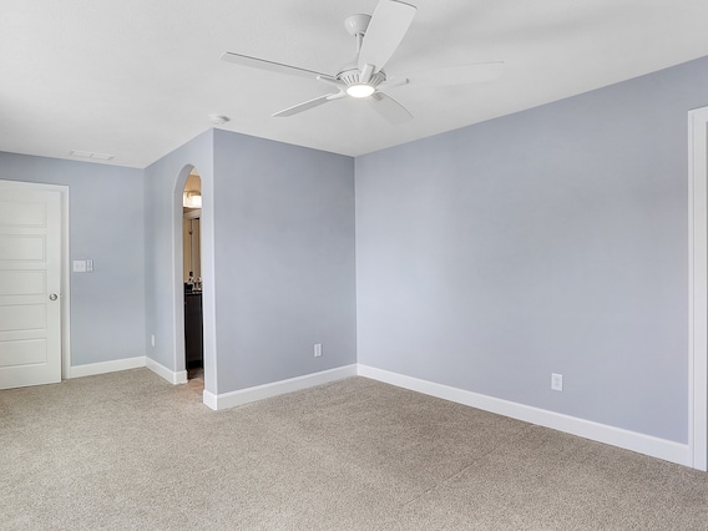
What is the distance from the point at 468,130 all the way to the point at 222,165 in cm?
209

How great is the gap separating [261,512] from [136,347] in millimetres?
3506

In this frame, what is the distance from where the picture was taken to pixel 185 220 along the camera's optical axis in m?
6.27

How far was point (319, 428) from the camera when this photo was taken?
3174 millimetres

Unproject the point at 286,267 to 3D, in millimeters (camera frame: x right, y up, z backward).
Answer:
(-644, -17, -4064)

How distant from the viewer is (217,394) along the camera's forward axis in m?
3.56

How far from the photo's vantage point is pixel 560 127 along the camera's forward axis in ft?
10.3

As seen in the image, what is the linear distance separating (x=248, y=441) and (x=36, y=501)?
1.19 metres

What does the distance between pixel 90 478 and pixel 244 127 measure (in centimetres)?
270

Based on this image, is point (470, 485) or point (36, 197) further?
point (36, 197)

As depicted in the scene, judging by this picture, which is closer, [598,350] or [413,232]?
[598,350]

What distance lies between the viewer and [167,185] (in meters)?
4.37

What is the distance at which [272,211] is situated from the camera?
156 inches

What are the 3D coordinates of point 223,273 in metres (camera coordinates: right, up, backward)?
(-1.10, -0.07, -3.62)

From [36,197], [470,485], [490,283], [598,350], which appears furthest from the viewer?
[36,197]

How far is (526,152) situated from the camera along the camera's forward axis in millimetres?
3310

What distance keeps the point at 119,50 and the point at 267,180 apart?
1811mm

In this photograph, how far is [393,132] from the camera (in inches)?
151

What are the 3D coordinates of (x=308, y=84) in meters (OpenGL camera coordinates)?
(-0.29, 1.14, -2.72)

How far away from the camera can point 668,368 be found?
269 cm

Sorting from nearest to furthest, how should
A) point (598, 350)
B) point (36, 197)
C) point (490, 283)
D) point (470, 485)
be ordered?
point (470, 485) < point (598, 350) < point (490, 283) < point (36, 197)

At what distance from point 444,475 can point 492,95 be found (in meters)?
2.45

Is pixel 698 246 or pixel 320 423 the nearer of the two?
pixel 698 246
